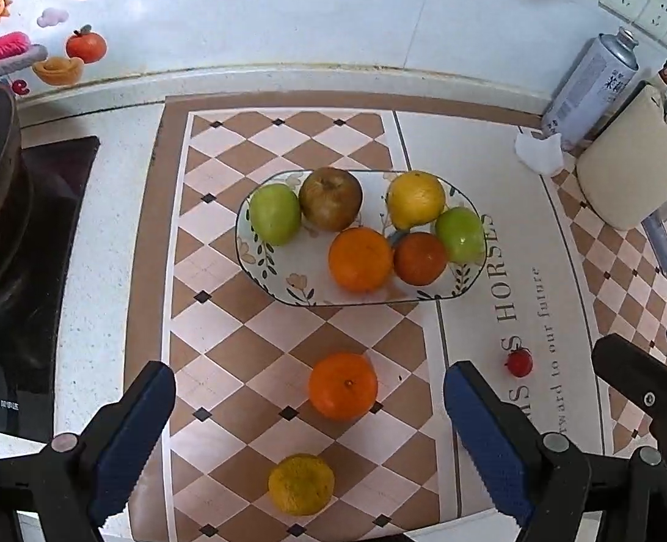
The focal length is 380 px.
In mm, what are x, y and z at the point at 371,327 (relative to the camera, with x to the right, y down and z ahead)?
(39, 59, 387)

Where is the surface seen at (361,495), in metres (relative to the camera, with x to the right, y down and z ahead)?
(0.031, 0.221, 0.321)

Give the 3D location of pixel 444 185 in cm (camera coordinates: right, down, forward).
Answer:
(13.7, -10.3, 43.6)

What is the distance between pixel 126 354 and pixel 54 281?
13.2 cm

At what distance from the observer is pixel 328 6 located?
1.250 ft

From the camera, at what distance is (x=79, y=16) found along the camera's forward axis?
30.8 cm

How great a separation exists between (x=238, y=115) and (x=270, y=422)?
1.287ft

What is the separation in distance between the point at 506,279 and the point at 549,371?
0.421ft

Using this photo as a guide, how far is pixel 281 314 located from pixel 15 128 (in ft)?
1.156

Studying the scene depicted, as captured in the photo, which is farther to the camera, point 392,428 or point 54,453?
point 392,428

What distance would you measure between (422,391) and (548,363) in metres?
0.174

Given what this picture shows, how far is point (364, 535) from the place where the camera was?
0.998ft

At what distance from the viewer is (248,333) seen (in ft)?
1.205

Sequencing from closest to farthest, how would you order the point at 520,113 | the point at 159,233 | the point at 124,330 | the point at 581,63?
the point at 124,330 → the point at 159,233 → the point at 581,63 → the point at 520,113

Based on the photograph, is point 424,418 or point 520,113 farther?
point 520,113

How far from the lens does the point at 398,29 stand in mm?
422

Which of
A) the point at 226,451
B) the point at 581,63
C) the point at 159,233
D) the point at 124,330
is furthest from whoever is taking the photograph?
the point at 581,63

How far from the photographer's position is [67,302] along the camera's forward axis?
0.347 m

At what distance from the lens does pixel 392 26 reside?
0.417m

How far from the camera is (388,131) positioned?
494mm

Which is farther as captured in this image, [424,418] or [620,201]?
[620,201]

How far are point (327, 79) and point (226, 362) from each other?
0.401 meters

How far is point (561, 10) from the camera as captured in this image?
14.37 inches
